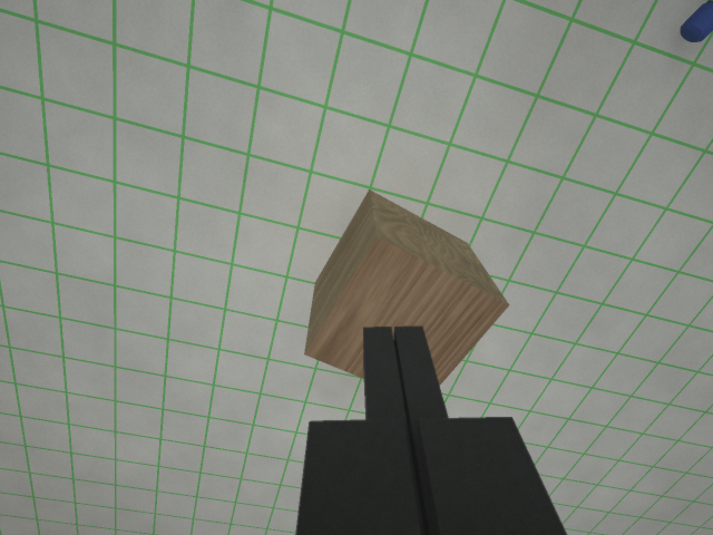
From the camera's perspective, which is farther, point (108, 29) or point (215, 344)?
point (215, 344)

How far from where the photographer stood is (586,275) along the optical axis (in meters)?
0.180

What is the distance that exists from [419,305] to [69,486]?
0.263m

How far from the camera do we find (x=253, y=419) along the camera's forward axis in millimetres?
219

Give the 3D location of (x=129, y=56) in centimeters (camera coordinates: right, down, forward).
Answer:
(-7.9, -7.4, 13.5)

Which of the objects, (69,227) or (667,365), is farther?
(667,365)

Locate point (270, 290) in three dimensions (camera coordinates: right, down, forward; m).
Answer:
(-0.040, 0.011, 0.180)

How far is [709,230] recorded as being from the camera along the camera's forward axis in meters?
0.170

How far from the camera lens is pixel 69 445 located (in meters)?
0.225

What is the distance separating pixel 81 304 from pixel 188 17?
0.135 metres

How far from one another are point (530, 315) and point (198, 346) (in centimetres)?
16.5

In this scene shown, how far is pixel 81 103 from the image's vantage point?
5.59 inches

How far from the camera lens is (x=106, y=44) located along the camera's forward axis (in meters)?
0.134

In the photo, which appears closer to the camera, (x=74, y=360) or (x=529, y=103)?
(x=529, y=103)

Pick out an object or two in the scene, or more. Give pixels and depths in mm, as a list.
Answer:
- block (400, 289): 123 mm

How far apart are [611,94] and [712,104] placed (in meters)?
0.040

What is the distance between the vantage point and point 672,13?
0.133 metres

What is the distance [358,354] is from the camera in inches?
5.31
